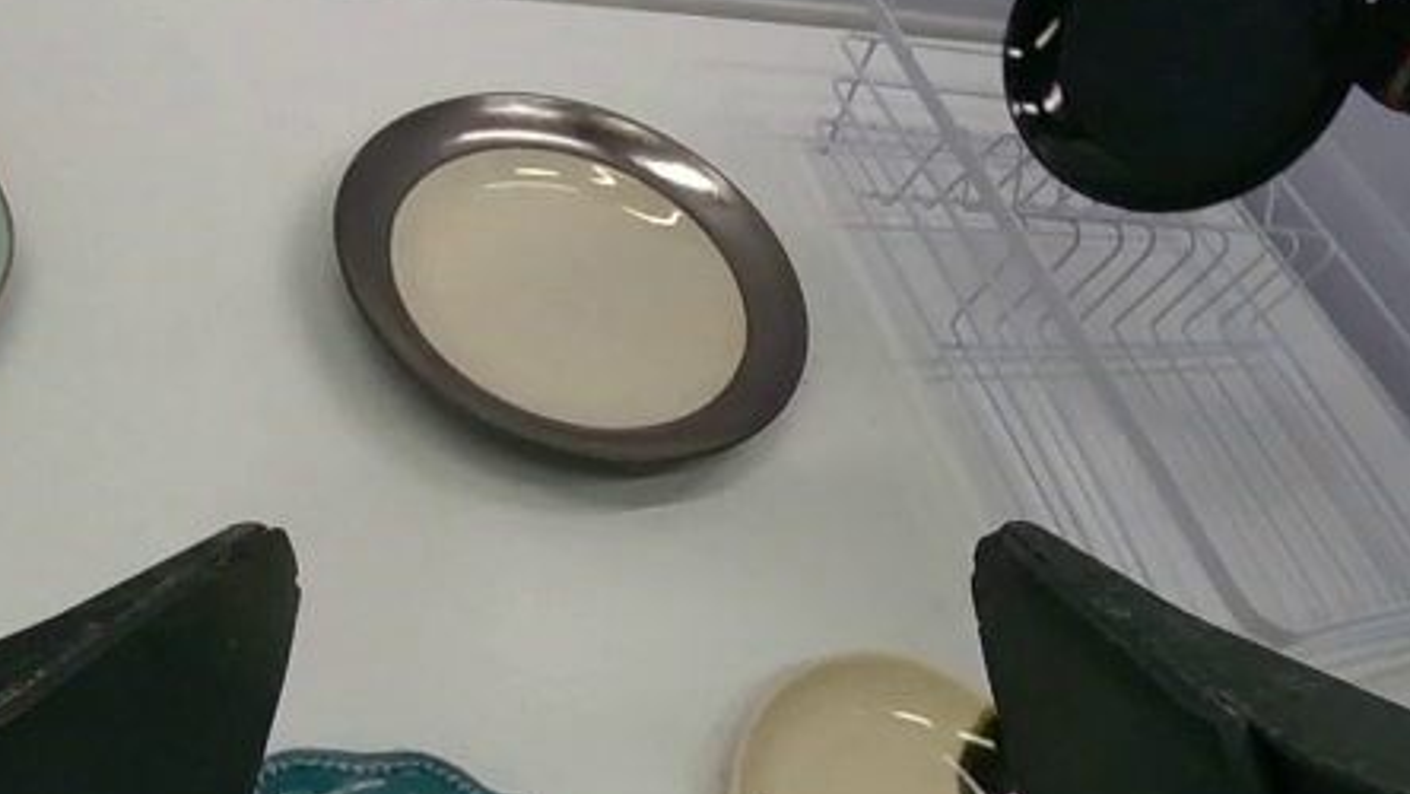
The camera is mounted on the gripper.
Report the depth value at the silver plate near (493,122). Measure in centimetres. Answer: 60.3 centimetres
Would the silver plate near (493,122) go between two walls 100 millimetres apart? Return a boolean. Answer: False
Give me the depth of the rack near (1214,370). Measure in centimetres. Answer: 75.8 centimetres
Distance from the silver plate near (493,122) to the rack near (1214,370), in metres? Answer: 0.460 metres
